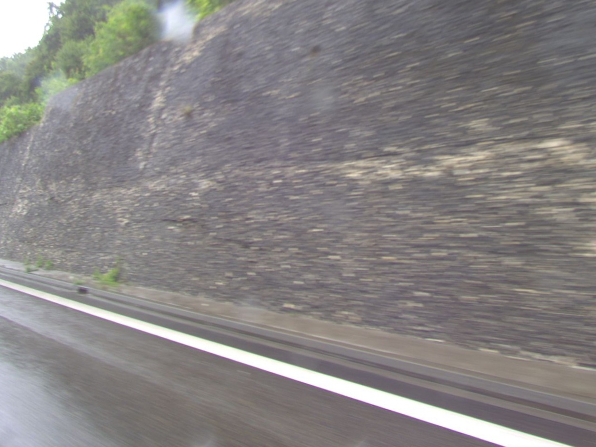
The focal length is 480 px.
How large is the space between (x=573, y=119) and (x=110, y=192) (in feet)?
34.2

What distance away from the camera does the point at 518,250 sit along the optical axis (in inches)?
195

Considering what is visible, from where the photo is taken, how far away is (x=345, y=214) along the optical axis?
6.57 metres

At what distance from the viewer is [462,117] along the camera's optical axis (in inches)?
231

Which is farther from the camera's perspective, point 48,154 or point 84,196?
point 48,154

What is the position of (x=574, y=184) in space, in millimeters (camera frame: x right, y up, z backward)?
(2754, 378, -4800)

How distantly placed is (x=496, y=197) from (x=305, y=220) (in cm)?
278

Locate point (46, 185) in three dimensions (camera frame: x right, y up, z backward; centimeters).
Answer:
(-832, 123, -1569)

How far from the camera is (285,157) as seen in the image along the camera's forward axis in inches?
306

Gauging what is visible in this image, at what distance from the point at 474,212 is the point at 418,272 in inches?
35.8

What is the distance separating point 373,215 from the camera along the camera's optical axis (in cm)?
623

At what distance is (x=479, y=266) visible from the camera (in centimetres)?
517

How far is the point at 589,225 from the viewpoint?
4585mm

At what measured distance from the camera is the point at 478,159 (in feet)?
18.2

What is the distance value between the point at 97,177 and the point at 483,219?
420 inches

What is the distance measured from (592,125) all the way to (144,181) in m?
8.89

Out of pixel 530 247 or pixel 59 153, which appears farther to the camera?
pixel 59 153

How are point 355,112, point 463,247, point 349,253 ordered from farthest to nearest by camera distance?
point 355,112
point 349,253
point 463,247

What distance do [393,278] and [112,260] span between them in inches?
296

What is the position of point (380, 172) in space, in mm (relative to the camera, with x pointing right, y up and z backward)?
(1103, 669, -6441)

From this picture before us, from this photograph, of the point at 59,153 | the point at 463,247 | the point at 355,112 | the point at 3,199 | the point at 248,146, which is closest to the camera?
the point at 463,247

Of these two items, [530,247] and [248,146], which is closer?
[530,247]

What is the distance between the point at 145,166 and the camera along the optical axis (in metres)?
11.1
